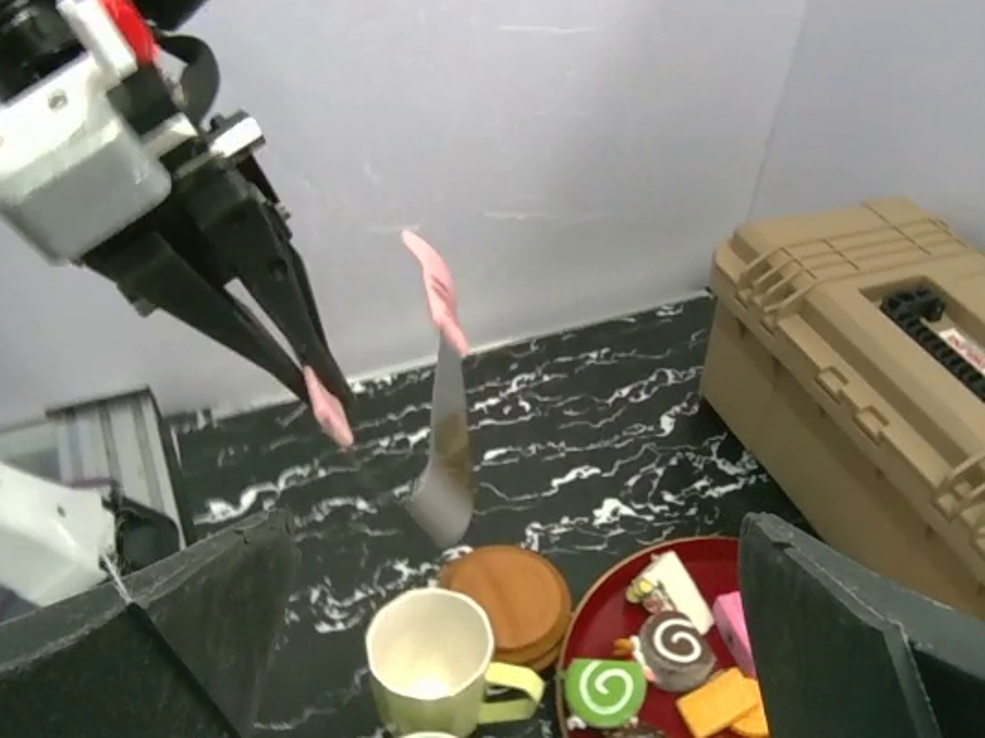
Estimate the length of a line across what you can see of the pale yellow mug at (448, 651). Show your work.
True size ≈ 10.1 cm
Edge pixels: (431, 588), (471, 732)
Apparent size = √((471 - 431)² + (732 - 588)²) = 149 px
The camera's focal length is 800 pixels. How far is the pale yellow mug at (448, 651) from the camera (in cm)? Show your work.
Depth = focal length · true size / apparent size = 800 · 10.1 / 149 = 54.2 cm
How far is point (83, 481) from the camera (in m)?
0.73
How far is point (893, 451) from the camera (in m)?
0.59
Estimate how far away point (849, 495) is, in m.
0.68
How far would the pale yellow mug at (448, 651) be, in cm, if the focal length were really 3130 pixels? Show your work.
Depth = focal length · true size / apparent size = 3130 · 10.1 / 149 = 212.2 cm
